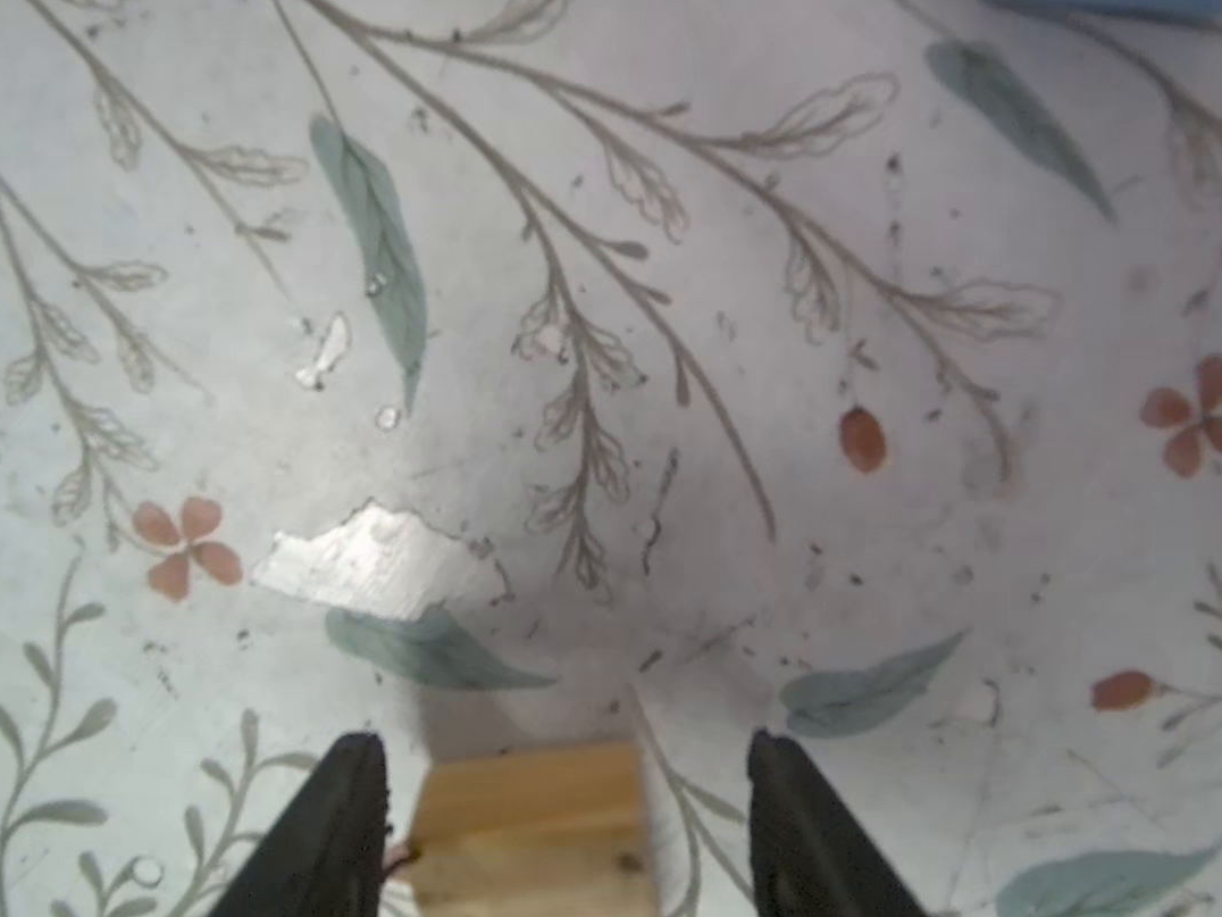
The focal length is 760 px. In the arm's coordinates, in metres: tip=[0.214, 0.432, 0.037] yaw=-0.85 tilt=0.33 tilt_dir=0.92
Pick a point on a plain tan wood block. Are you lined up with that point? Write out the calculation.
Plain tan wood block: pixel (533, 888)
Going straight down, the gripper lands at: (559, 782)
Error right in the image ~ -0.001 m
Error up in the image ~ 0.000 m
Image right, in the arm's axes = (cos(yaw), sin(yaw)) = (cos(-0.85), sin(-0.85)) = (0.660, -0.751)
Image up, in the arm's axes = (-sin(yaw), cos(yaw)) = (0.751, 0.660)
Move = error right * image right + error up * image up = -0.001 * (0.660, -0.751) + 0.000 * (0.751, 0.660) = (-0.001, 0.001) m
Goal = tip + move = (0.214, 0.432) + (-0.001, 0.001) = (0.213, 0.433) m
Distance to move = sqrt((-0.001)**2 + 0.001**2) = 0.001 m
Lined up (within 0.02 m)? 0.001 < 0.02, so yes
